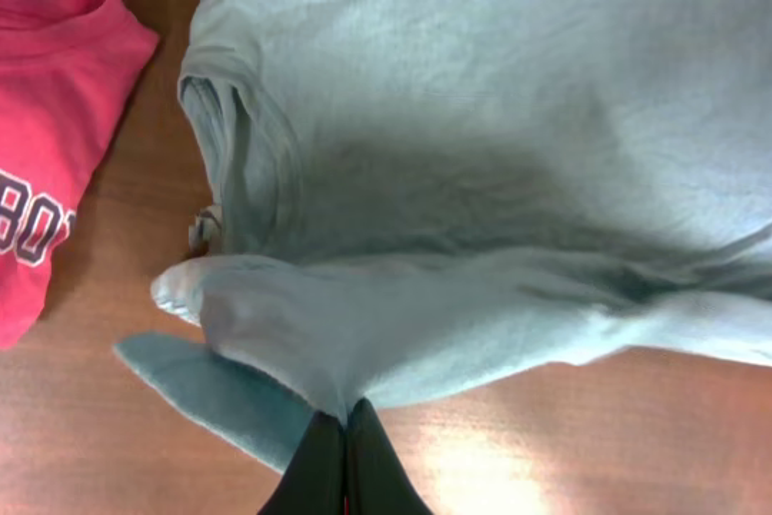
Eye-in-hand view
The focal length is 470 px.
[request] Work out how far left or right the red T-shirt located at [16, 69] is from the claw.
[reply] Left: 17.9 cm.
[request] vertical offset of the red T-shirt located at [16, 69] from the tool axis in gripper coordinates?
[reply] Up: 5.5 cm.
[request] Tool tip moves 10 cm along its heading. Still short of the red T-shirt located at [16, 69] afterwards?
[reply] Yes.
